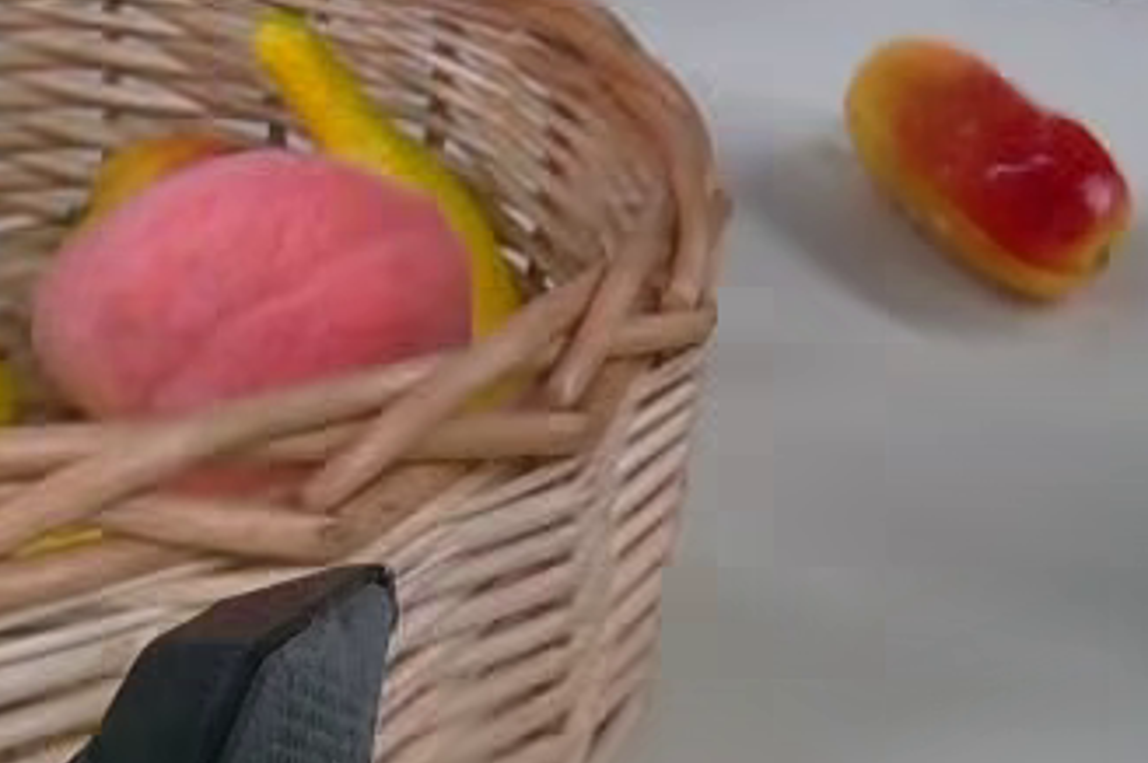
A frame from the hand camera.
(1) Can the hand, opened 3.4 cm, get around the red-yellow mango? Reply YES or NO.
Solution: NO
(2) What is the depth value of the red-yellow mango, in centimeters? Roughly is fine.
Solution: 37 cm
